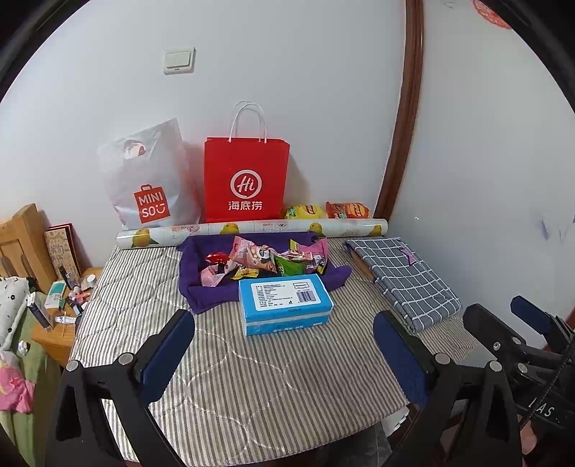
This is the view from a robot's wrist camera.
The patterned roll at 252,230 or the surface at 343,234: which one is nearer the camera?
patterned roll at 252,230
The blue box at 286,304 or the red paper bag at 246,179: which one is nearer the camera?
blue box
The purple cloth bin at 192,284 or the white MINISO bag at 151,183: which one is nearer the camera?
purple cloth bin
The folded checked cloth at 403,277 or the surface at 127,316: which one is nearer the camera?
surface at 127,316
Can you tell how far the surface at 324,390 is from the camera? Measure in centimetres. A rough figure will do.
29
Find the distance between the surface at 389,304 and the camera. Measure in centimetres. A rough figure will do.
47
